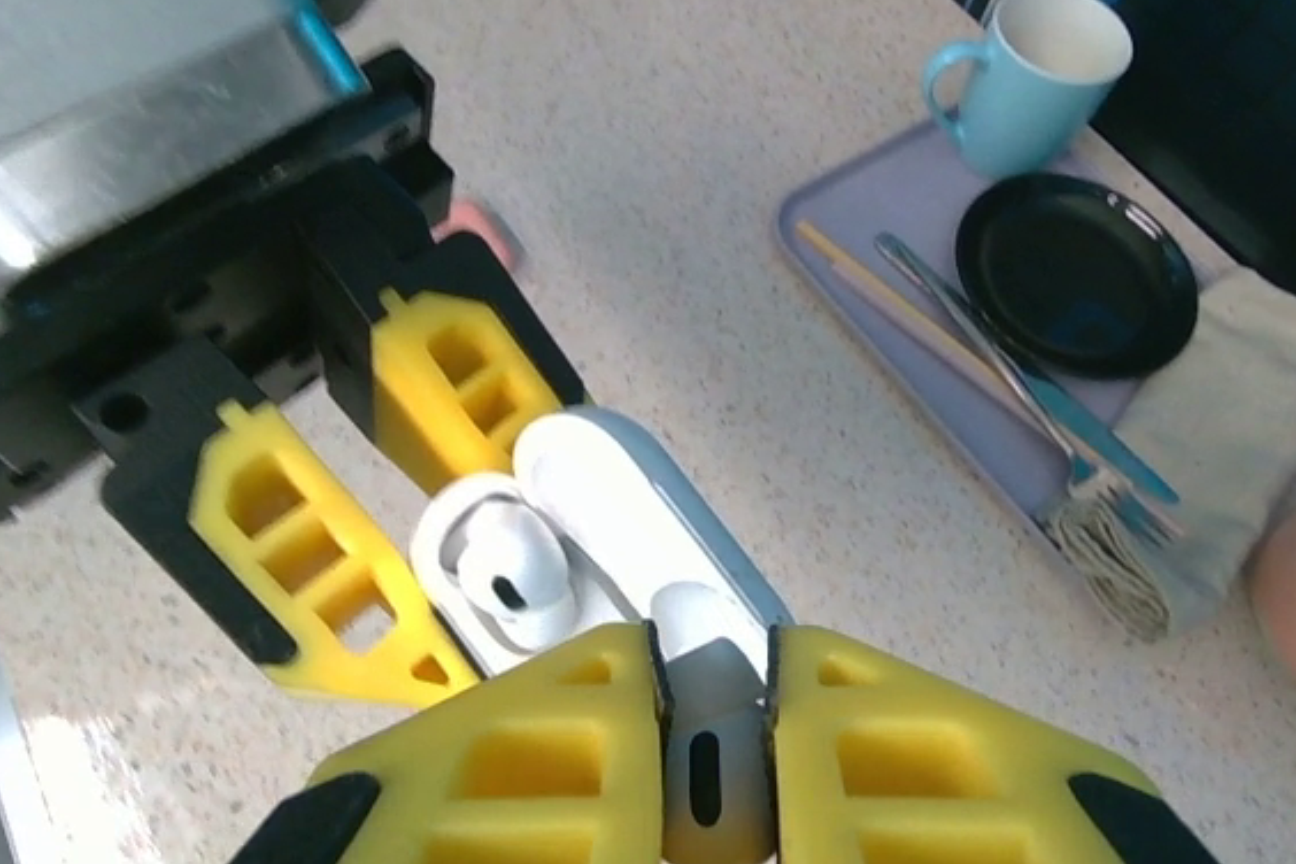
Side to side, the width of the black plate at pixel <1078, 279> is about fifteen centimetres.
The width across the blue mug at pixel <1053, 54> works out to eight centimetres.
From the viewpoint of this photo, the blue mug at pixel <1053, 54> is fifty-five centimetres away.
